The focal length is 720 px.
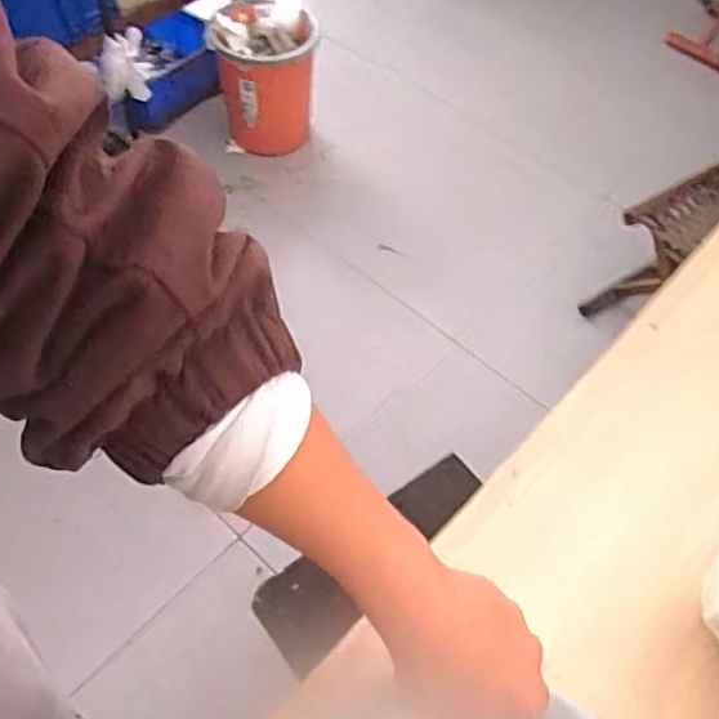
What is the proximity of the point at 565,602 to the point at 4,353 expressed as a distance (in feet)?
1.242

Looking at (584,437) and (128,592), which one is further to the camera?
(128,592)

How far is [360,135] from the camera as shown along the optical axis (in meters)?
1.710

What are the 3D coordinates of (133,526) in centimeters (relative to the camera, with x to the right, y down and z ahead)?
(-37.2, 27.4, 116.9)

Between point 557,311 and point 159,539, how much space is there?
3.155 ft

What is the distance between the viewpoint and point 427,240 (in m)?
1.643

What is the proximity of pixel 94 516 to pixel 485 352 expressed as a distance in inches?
35.85

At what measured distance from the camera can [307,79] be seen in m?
1.578

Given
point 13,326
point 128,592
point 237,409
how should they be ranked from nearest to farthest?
point 13,326 → point 237,409 → point 128,592

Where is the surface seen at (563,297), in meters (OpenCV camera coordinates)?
(0.446, -0.136, 1.590)

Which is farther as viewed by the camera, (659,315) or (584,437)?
(659,315)

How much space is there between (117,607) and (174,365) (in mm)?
1032

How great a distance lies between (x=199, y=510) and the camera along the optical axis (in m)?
1.183

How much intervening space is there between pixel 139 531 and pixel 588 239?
42.93 inches

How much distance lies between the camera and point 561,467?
512mm

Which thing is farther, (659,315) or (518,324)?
(518,324)

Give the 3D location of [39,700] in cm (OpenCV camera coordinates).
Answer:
(-24.9, 26.5, 54.6)

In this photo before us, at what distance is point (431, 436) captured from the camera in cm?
134.7

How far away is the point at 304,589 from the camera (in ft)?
3.831

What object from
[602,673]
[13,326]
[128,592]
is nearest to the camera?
[13,326]

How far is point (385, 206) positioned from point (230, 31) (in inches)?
19.74

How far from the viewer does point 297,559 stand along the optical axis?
1182 millimetres

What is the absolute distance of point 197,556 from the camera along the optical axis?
117.8 cm
